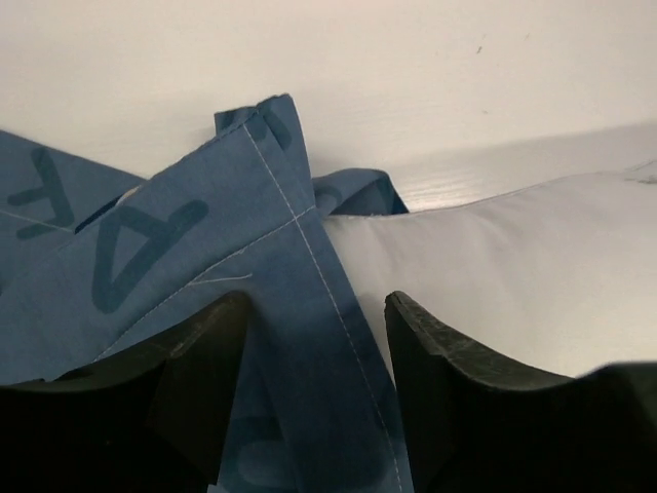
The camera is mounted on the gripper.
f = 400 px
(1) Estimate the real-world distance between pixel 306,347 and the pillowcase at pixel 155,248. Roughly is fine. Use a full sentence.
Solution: Measured point to point, pixel 306,347 and the pillowcase at pixel 155,248 are 3 inches apart.
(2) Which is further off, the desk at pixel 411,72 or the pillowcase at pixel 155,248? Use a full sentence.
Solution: Between the desk at pixel 411,72 and the pillowcase at pixel 155,248, the one lying at greater depth is the desk.
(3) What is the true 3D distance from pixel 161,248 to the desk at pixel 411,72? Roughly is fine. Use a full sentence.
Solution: Between pixel 161,248 and the desk at pixel 411,72, the distance is 10 inches.
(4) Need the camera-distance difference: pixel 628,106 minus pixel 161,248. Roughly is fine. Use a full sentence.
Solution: Subtracting the depth of pixel 161,248 from that of pixel 628,106 gives 7 inches.
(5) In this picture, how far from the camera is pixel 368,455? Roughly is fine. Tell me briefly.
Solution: The range from the camera to pixel 368,455 is 5 inches.
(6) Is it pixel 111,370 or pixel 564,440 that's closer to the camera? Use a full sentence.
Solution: Between pixel 111,370 and pixel 564,440, the one more in the foreground is pixel 564,440.
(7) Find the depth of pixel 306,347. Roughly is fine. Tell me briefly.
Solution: Pixel 306,347 has a depth from the camera of 6 inches.
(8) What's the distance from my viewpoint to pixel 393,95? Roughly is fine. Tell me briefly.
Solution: Measured from the camera, pixel 393,95 is 12 inches away.
